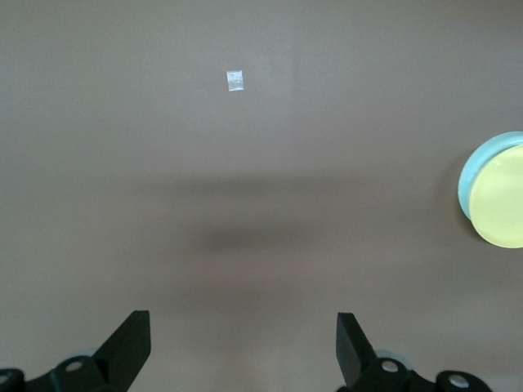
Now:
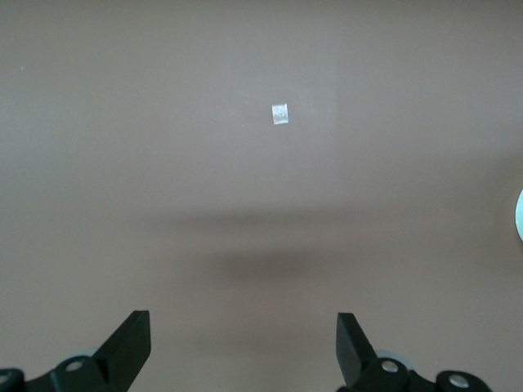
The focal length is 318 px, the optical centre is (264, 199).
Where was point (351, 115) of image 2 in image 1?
[306, 85]
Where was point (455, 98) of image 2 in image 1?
[408, 72]
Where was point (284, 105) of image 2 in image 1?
[239, 72]
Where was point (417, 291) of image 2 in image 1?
[364, 257]
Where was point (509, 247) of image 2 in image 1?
[449, 217]
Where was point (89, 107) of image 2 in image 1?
[33, 64]
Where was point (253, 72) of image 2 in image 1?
[208, 35]
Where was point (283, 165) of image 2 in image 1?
[238, 133]
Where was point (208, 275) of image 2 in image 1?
[164, 240]
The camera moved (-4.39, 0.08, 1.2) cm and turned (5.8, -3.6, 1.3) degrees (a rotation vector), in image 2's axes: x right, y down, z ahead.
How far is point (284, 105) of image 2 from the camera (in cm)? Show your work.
In image 1: (239, 72)
Lens distortion: small
With the camera's turn undone = (239, 72) rotated by (-5.8, 3.6, -1.3) degrees = (257, 109)
Disparity in x = 257 - 284 = -27 px
Pixels from centre = 257 - 264 = -7 px
Depth = (focal length * move right - pixels from centre * move ahead) / disparity = (318 * (-4.39) - (-7) * 1.2) / (-27) = (-1396.02 - (-8.4)) / (-27) = -1387.62 / (-27) = 51.4 cm
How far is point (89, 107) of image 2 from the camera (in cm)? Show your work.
In image 1: (33, 64)
Lens distortion: small
With the camera's turn undone = (33, 64) rotated by (-5.8, 3.6, -1.3) degrees = (67, 110)
Disparity in x = 67 - 89 = -22 px
Pixels from centre = 67 - 264 = -197 px
Depth = (focal length * move right - pixels from centre * move ahead) / disparity = (318 * (-4.39) - (-197) * 1.2) / (-22) = (-1396.02 - (-236.4)) / (-22) = -1159.62 / (-22) = 52.7 cm
